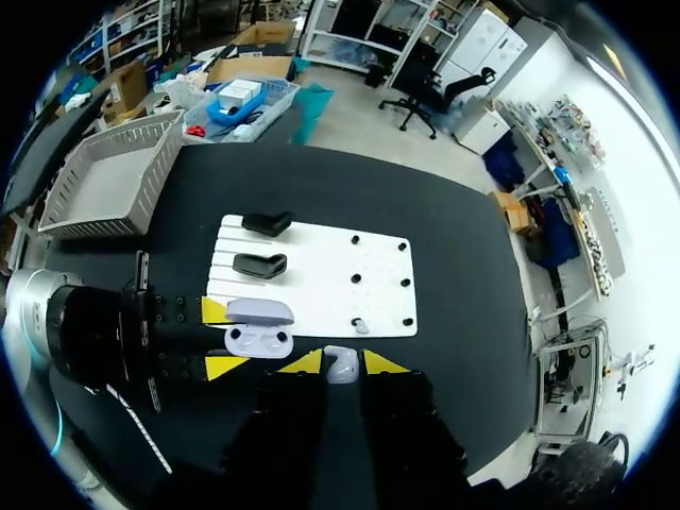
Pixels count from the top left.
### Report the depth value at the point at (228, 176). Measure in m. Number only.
0.323

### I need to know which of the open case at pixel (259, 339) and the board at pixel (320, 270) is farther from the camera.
board

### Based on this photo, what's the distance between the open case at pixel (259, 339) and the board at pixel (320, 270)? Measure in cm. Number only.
17.1

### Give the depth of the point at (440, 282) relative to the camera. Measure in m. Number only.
0.370

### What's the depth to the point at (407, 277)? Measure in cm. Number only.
34.3

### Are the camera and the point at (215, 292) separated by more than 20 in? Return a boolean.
false

